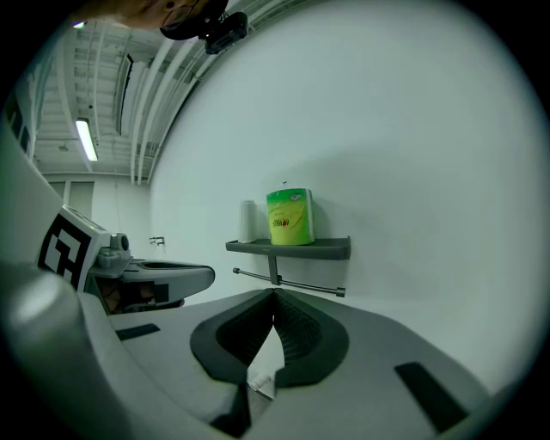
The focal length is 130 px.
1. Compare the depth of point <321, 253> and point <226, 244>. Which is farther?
Point <226, 244>
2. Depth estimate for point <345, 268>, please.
About 0.243 m
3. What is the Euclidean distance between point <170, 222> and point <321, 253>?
About 1.321 m
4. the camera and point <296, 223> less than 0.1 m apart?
No
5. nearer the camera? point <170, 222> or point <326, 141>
Point <326, 141>
